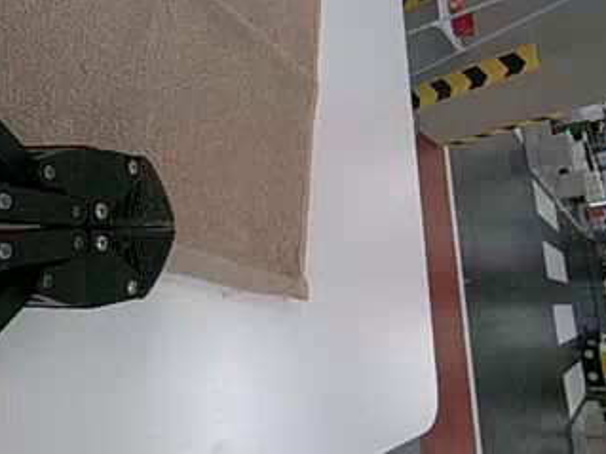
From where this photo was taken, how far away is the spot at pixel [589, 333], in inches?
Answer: 333.5 inches.
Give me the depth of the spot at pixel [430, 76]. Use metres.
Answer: 2.334 metres.
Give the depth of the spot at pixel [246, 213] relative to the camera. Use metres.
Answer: 0.297 metres.
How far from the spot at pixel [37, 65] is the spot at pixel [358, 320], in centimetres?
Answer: 30.6 centimetres.
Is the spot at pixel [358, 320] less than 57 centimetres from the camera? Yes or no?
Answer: Yes.
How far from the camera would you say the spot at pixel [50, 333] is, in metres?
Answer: 0.191 metres.
